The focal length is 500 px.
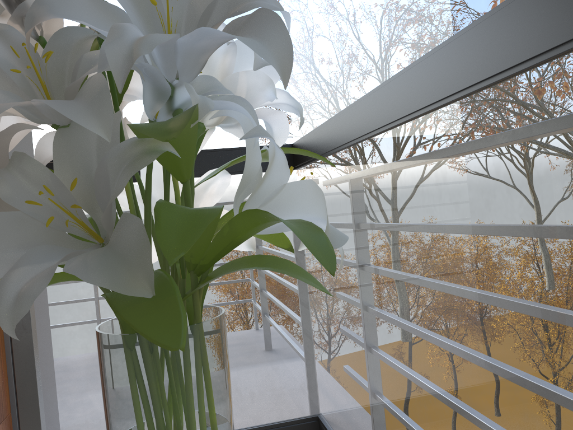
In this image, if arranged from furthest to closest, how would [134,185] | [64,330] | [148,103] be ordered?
1. [64,330]
2. [134,185]
3. [148,103]

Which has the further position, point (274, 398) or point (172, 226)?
point (274, 398)

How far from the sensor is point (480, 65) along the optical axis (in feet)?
2.22

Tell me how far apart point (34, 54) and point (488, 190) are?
8.31 feet

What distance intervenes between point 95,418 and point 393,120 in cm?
572

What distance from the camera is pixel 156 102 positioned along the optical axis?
0.48m

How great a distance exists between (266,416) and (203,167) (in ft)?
17.3

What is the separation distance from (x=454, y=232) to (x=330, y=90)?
1557 centimetres

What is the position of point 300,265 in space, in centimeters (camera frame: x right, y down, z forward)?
(19, 76, 677)

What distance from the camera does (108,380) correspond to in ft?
1.66

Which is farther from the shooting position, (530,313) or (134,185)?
(530,313)

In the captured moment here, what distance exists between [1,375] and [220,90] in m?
1.38

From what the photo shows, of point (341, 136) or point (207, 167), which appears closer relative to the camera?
point (341, 136)

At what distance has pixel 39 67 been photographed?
46 centimetres

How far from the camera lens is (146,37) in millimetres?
365

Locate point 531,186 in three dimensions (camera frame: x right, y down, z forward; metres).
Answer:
(13.92, -1.32, 28.16)

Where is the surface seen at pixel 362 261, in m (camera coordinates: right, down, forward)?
(0.80, 0.54, 5.23)

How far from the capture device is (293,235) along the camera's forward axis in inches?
266

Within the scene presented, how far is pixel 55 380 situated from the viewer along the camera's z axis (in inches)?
230

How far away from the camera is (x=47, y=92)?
45 centimetres

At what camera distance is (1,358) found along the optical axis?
150 centimetres

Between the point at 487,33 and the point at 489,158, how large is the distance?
2.04m

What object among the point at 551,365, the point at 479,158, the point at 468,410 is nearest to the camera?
the point at 479,158
